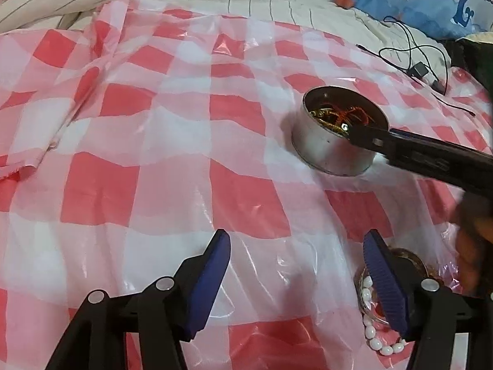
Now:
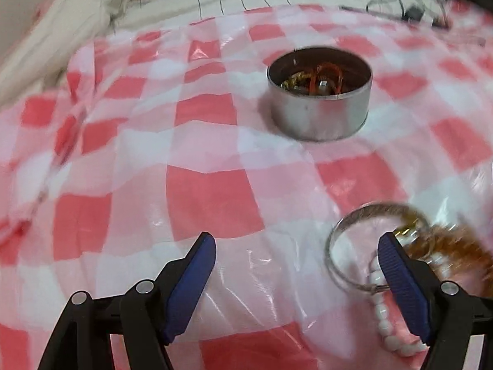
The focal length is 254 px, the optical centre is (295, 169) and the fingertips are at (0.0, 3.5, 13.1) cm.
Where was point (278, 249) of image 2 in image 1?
[299, 255]
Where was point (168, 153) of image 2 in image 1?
[203, 143]
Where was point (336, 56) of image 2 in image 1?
[362, 102]
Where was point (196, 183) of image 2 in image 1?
[232, 181]
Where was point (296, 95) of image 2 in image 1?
[324, 127]
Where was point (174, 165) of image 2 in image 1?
[209, 157]
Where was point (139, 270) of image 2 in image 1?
[167, 253]
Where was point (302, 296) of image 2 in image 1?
[318, 295]
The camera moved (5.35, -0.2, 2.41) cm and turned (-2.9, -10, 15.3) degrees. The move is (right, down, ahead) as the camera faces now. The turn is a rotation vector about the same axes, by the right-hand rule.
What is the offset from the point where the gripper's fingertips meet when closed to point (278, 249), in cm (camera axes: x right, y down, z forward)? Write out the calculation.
Match in image 1: (299, 255)
Lens distortion: small
With the camera's turn undone = (299, 255) rotated by (2.9, 10, -15.3) degrees = (364, 233)
Disparity in x = 364 − 278 = 86 px
Pixels from centre = 364 − 295 = 69 px
Depth = (focal length × move right − pixels from centre × move ahead) / disparity = (254 × 5.35 − 69 × 2.41) / 86 = (1358.9 − 166.29) / 86 = 1192.61 / 86 = 13.9 cm
Right of the camera ≈ -1.0 cm
Down from the camera ≈ 4.5 cm
Offset = (right, down, depth) − fingertips = (-1.0, 4.5, 13.9) − (0.0, 3.5, 13.1) = (-1.0, 1.0, 0.8) cm
If I closed now, would that point be between the fingertips? maybe
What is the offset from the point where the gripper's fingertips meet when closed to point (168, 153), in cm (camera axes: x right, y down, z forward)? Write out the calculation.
Match in image 1: (203, 143)
Lens distortion: too large to triangulate
Depth ≈ 16.4 cm
Right of the camera ≈ -9.0 cm
Down from the camera ≈ -1.2 cm
Offset = (right, down, depth) − fingertips = (-9.0, -1.2, 16.4) − (0.0, 3.5, 13.1) = (-9.0, -4.7, 3.3) cm
If I closed now, would that point be between the fingertips? no
